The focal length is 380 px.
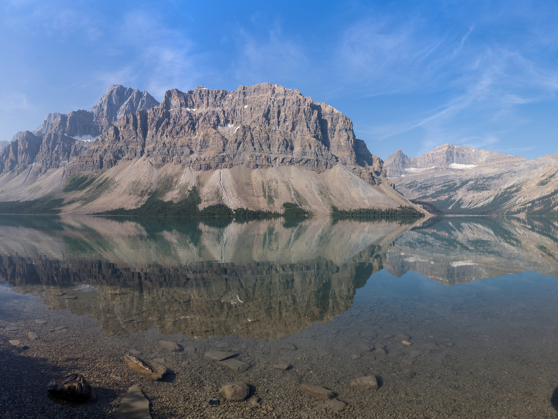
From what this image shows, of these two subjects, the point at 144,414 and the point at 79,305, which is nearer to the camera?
the point at 144,414

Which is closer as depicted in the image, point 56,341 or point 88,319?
point 56,341

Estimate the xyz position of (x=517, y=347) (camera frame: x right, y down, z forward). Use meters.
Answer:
(13.55, 7.81, 19.36)

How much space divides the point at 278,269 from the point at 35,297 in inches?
974

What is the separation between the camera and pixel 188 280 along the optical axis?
4146cm

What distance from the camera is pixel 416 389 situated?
1567 centimetres

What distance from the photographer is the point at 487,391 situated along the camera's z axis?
15.0 meters

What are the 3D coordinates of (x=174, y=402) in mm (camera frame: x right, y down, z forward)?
(-3877, 7505, 15437)

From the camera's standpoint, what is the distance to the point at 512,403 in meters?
13.9

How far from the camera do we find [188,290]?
36.4 meters

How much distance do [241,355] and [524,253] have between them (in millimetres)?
61853

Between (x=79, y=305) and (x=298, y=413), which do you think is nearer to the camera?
(x=298, y=413)

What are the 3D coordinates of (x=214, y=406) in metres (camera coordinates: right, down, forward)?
(-2.30, 7.59, 15.08)

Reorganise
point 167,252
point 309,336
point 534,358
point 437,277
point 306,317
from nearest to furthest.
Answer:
point 534,358 < point 309,336 < point 306,317 < point 437,277 < point 167,252

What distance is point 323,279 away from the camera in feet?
138

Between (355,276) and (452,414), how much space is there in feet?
97.9

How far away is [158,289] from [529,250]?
66386 millimetres

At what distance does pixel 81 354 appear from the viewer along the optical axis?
20886mm

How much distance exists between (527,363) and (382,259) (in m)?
40.8

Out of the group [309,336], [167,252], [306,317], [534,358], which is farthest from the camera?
[167,252]

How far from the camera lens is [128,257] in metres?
60.9

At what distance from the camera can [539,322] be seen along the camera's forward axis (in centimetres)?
2334

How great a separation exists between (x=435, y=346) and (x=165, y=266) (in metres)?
38.5
